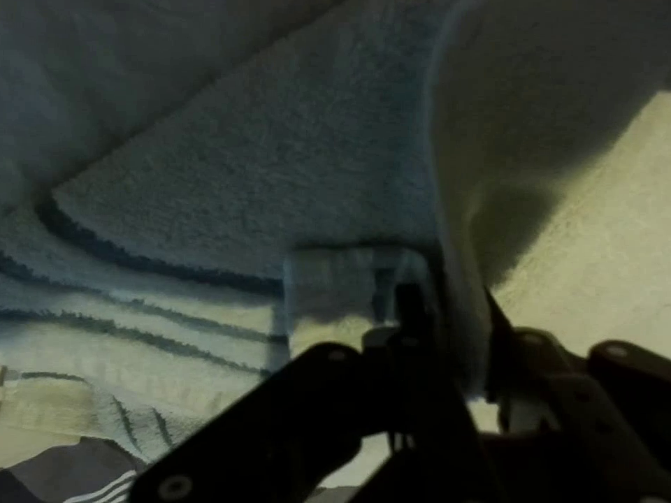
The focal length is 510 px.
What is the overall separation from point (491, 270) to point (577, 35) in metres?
0.080

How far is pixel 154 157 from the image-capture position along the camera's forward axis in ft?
0.492

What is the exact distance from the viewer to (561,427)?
0.090 meters

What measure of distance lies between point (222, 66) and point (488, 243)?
0.100 m

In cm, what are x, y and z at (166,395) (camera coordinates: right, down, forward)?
(-7.2, 6.2, 22.3)

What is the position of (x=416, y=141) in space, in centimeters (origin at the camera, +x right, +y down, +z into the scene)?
(2.3, -3.0, 14.1)

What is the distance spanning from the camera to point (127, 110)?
157 mm

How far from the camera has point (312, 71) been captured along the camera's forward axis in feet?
0.432

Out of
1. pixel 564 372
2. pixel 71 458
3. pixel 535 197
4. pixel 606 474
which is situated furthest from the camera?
pixel 71 458

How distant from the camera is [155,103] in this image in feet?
0.512

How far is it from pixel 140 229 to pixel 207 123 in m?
0.042

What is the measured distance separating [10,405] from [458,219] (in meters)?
0.282

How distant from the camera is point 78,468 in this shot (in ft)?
1.231

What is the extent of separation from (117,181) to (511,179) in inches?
4.66

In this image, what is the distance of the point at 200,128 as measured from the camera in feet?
0.475

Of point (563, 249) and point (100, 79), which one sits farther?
point (563, 249)

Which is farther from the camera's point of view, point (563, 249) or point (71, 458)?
point (71, 458)

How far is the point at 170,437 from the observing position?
263 mm

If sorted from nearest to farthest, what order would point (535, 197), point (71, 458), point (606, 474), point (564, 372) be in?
point (606, 474), point (564, 372), point (535, 197), point (71, 458)

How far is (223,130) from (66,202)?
57 mm

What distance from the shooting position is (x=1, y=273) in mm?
180

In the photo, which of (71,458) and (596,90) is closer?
(596,90)

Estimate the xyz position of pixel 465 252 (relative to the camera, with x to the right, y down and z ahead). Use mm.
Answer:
(38, 0, 148)
